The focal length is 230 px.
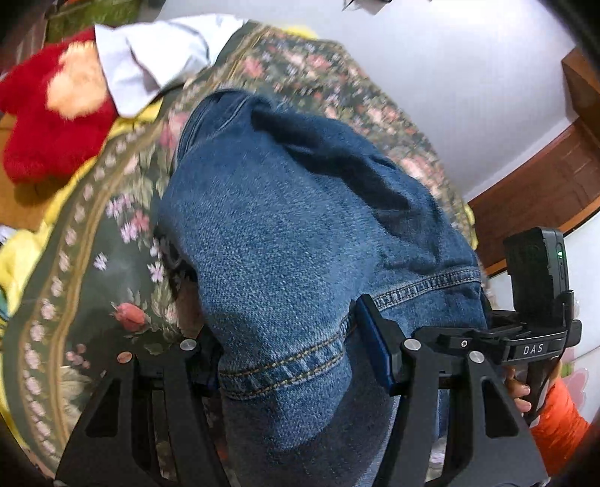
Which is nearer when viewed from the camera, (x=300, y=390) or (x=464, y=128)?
(x=300, y=390)

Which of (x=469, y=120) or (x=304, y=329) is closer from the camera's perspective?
(x=304, y=329)

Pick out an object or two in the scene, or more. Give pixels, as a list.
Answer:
- floral bedspread (94, 231)
- red plush (48, 123)
- white garment (157, 57)

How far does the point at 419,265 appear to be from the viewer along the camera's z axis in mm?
149

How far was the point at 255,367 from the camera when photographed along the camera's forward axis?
0.083 metres

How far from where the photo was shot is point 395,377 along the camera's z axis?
66 mm

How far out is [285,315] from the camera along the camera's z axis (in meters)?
0.094

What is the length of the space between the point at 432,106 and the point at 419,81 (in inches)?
9.18

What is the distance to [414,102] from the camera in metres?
1.200

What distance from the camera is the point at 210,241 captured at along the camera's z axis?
0.348 ft

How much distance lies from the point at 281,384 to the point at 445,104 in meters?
1.782

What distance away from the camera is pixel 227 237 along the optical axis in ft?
0.357

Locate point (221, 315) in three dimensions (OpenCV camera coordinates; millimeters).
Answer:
(-33, 31, 89)

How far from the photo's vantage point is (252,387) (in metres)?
0.081

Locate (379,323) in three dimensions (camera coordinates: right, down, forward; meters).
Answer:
(0.036, 0.037, 0.095)

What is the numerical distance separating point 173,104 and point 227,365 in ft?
1.072

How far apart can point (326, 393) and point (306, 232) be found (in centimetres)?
8.0

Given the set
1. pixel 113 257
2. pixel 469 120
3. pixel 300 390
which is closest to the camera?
pixel 300 390
